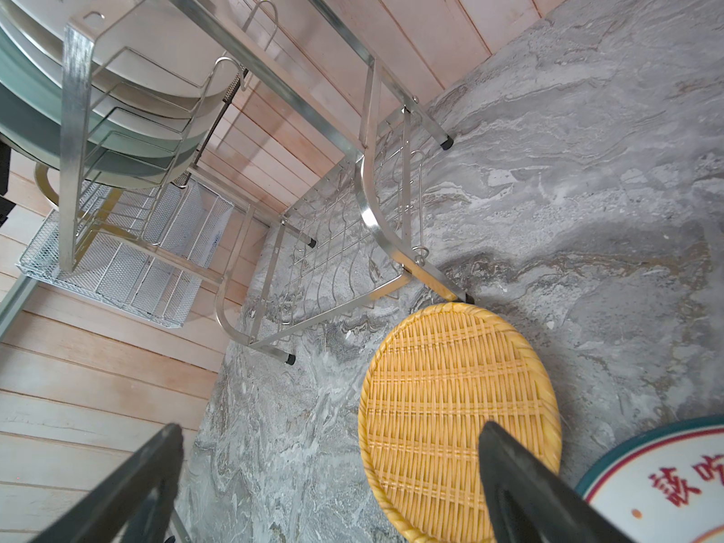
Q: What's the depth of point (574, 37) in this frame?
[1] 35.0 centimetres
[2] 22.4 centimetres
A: 1
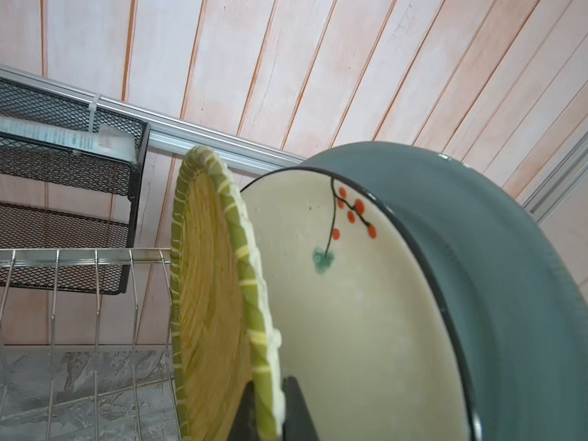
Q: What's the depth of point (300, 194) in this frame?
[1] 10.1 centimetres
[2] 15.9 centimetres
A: 2
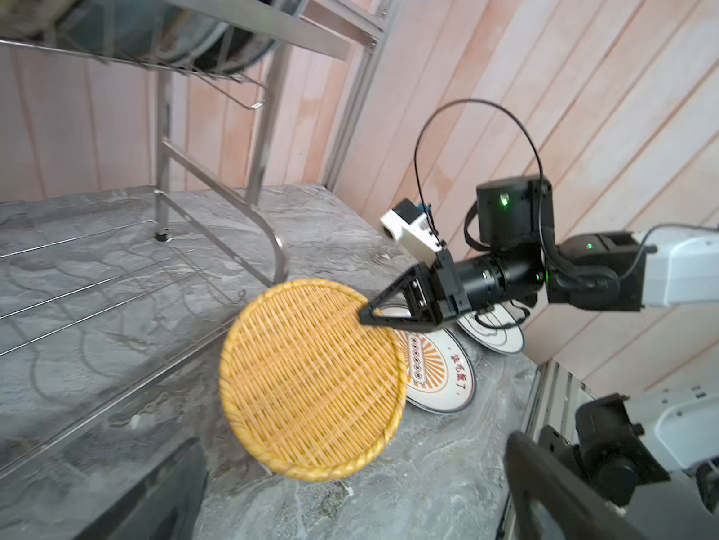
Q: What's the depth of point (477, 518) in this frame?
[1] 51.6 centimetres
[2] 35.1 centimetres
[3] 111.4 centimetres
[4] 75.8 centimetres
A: 2
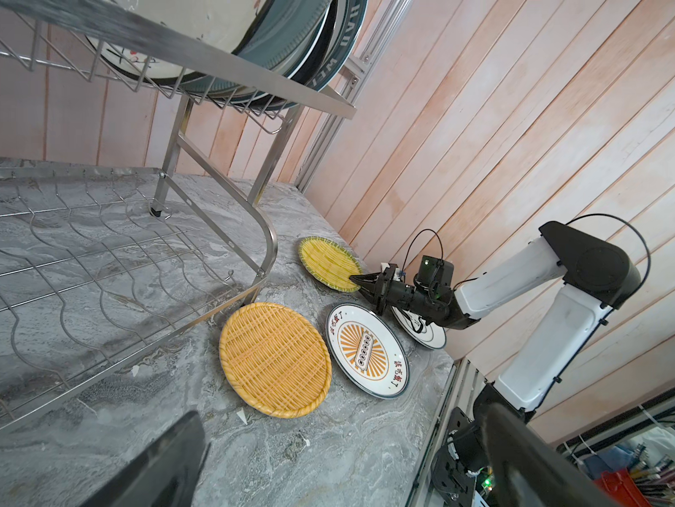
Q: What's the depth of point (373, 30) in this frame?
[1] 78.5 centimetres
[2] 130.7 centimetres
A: 1
